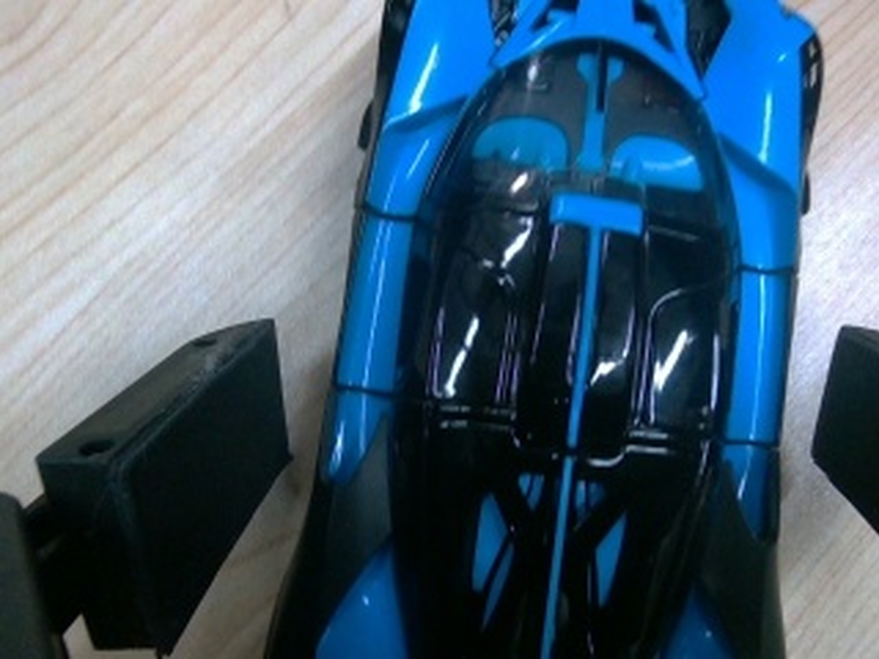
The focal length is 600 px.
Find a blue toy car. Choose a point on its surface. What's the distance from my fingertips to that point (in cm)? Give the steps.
Where the fingertips would meet: pixel (545, 369), depth ~ 11.4 cm
Blue toy car: pixel (539, 523), depth ~ 7.0 cm
Forward = object depth - fingertip depth = 7.0 - 11.4 = -4.4 cm
Right of the fingertips ~ -0.4 cm
Down from the fingertips ~ 1.5 cm
Total distance = sqrt(forward**2 + right**2 + down**2) = sqrt((-4.4)**2 + (-0.4)**2 + 1.5**2) = 4.7 cm
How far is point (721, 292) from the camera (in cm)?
7.9
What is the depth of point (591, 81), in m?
0.079
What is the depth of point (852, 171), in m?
0.113
